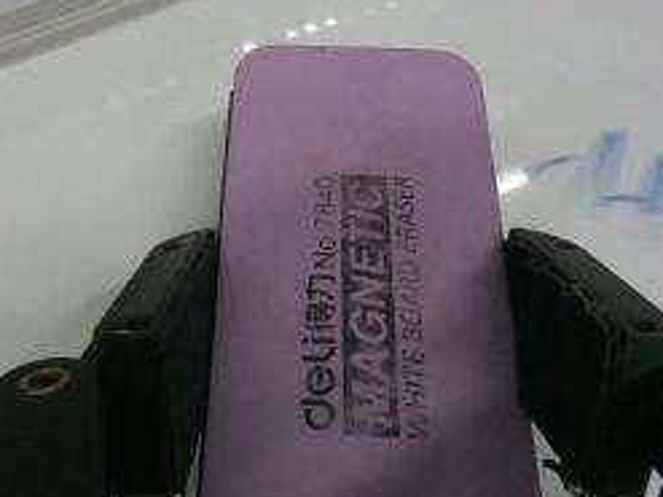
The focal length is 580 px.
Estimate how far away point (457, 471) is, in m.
0.078
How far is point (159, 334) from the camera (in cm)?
6.8
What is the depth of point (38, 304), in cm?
12.9
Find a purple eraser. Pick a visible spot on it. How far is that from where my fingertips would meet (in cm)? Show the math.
Where the fingertips would meet: at (355, 294), depth ≈ 11.4 cm
Purple eraser: at (371, 479), depth ≈ 7.7 cm
Forward = object depth - fingertip depth = 7.7 - 11.4 = -3.7 cm
Right of the fingertips ≈ -0.1 cm
Down from the fingertips ≈ 2.2 cm
Total distance = √(forward² + right² + down²) = √((-3.7)² + (-0.1)² + 2.2²) = 4.3 cm
